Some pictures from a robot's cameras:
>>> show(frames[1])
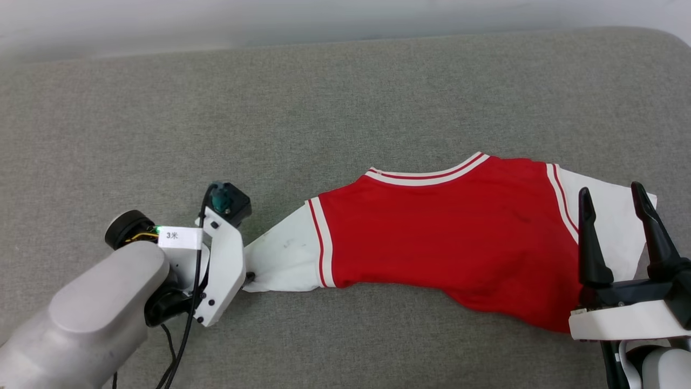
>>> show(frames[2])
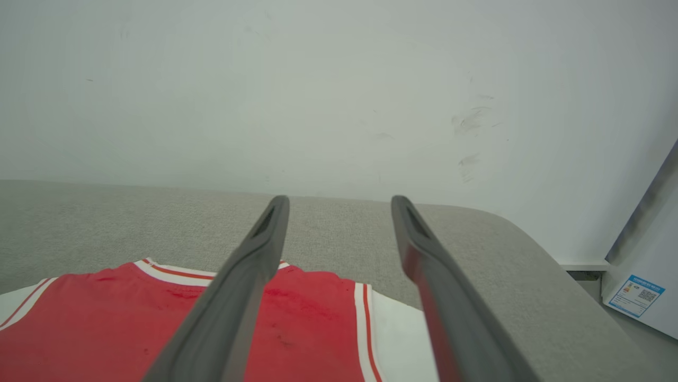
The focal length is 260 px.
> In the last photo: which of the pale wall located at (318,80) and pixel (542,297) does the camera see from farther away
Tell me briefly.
The pale wall located at (318,80) is the farther one.
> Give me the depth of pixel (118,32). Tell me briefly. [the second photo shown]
Roughly 0.498 meters from the viewpoint.
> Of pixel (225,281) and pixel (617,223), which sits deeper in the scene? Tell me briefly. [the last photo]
It would be pixel (617,223).
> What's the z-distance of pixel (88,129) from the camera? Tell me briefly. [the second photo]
Roughly 0.586 meters from the viewpoint.
